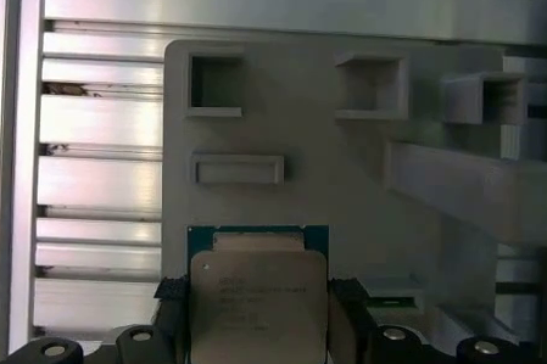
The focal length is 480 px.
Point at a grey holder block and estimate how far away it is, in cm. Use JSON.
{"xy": [520, 201], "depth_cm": 16.9}
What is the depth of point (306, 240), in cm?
15.3
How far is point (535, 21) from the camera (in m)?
0.314
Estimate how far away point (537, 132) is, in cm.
31.6
